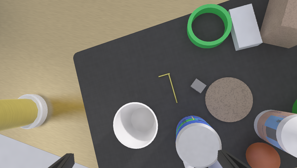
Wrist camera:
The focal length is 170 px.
Prompt: distance from fingertips to the hex key? (in inches)
Response: 11.1

Prompt: distance from fingertips to the ball? (in inches)
Response: 11.6

Prompt: distance from fingertips to the coaster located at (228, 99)? (in inches)
Response: 12.1

Prompt: distance from fingertips to the cup located at (135, 125)? (in inches)
Response: 11.2

Prompt: distance from fingertips to the block located at (198, 85)? (in inches)
Response: 11.0

Prompt: distance from fingertips to the can? (in inches)
Response: 7.1

